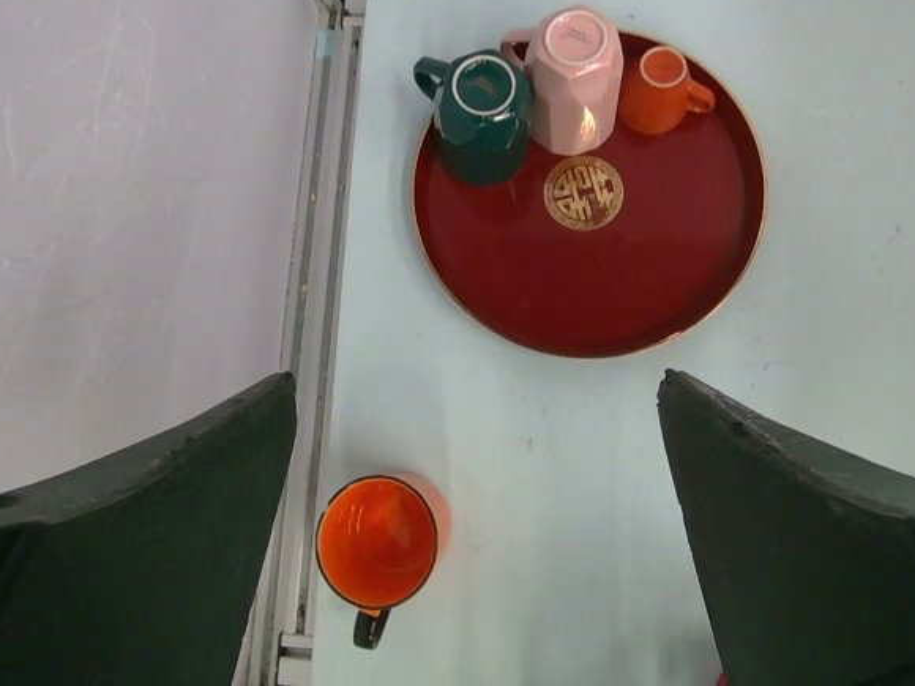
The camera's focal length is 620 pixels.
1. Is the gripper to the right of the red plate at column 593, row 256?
No
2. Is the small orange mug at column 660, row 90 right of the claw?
Yes
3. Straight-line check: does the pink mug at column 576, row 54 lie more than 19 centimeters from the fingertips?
Yes
